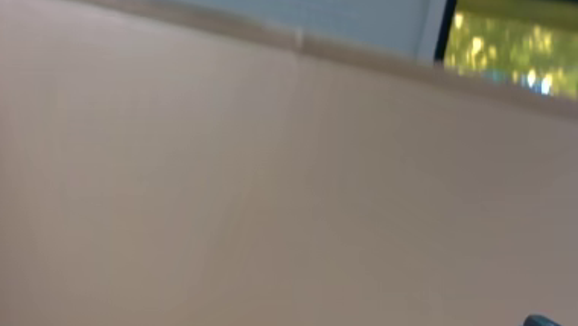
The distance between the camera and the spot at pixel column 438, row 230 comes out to 697 millimetres.
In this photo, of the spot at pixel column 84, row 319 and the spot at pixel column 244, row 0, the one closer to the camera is the spot at pixel column 84, row 319.
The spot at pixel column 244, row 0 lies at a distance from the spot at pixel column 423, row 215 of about 1825 millimetres.
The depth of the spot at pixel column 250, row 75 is 699 millimetres.
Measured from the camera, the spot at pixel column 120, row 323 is 717 millimetres away.
